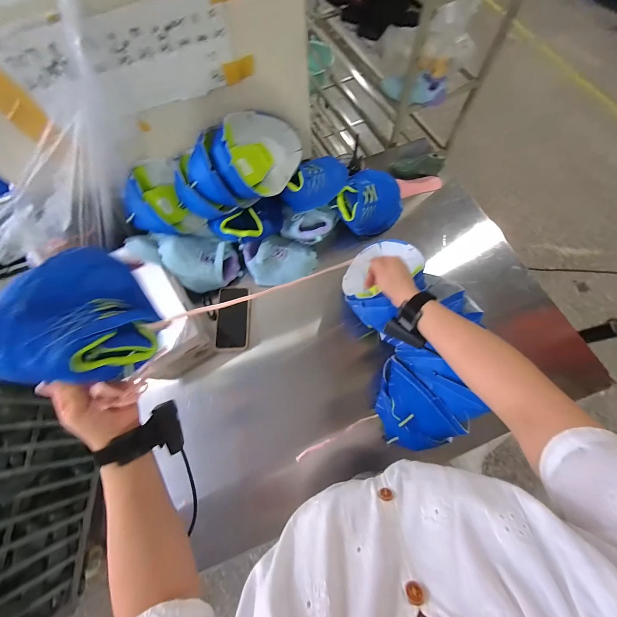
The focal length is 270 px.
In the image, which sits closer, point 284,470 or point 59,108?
point 59,108

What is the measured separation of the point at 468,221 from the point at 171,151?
771mm

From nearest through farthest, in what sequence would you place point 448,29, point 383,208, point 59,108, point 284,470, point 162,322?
point 162,322 < point 59,108 < point 284,470 < point 383,208 < point 448,29

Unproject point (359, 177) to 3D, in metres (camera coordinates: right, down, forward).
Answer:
(0.129, -0.329, 0.680)

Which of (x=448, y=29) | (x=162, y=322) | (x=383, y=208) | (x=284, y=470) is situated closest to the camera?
(x=162, y=322)

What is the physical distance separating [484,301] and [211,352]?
0.691m

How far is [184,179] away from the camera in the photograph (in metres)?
0.576

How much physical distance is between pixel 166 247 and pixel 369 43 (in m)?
0.974

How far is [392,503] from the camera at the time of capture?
0.250m

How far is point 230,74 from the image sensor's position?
1.698 ft

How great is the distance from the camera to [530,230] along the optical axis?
1.601 metres

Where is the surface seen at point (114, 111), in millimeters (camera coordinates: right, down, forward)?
(-355, -360, 495)

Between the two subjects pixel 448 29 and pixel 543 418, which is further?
pixel 448 29

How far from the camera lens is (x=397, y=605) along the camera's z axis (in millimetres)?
184

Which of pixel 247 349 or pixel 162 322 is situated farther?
pixel 247 349

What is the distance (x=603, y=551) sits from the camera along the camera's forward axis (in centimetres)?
17.3

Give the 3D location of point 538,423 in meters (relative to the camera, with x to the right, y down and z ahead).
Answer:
(0.246, 0.123, 0.290)

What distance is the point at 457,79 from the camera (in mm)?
904

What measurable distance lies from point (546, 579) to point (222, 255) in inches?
26.75

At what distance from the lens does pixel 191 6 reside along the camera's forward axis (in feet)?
1.378

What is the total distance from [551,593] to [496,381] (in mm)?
195

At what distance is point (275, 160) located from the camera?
0.642 m

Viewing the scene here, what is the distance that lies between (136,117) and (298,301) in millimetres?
487
